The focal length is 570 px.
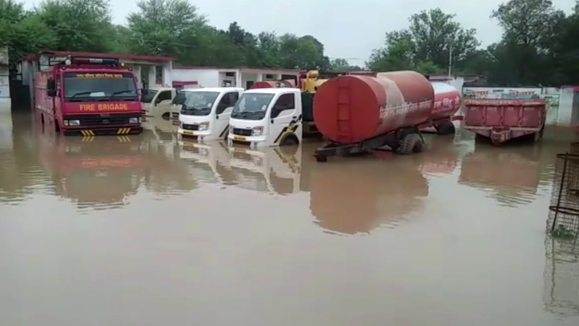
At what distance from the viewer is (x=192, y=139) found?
1721cm

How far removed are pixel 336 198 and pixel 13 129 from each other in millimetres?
15110

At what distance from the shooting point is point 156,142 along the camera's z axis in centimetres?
1672

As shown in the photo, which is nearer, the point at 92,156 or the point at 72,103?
the point at 92,156

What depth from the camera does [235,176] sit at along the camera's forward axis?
11524 millimetres

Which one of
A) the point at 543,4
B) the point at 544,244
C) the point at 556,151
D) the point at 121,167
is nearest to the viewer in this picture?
the point at 544,244

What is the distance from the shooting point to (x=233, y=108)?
16.4 m

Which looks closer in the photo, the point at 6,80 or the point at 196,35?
the point at 6,80

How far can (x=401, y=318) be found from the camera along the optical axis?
15.7 ft

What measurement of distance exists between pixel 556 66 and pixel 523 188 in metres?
53.9

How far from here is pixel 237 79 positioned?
120ft

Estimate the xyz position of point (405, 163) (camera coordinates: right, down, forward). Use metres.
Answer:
(2.75, 0.01, 13.53)

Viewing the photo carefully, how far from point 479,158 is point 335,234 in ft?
28.1

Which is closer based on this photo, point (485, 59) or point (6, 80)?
point (6, 80)

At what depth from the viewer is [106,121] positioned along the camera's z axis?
1740 centimetres

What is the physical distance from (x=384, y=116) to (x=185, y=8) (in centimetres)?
4718

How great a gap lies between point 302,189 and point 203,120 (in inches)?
282

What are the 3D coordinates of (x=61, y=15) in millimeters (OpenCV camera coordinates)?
(-14674, -9460, 36359)

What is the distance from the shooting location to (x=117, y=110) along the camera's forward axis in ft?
57.4

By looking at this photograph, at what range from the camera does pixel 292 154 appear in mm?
14458

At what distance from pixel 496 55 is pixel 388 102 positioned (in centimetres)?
5755

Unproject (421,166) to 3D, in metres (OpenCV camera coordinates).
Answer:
(3.09, 0.07, 13.31)

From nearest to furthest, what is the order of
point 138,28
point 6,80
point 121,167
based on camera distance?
point 121,167 < point 6,80 < point 138,28
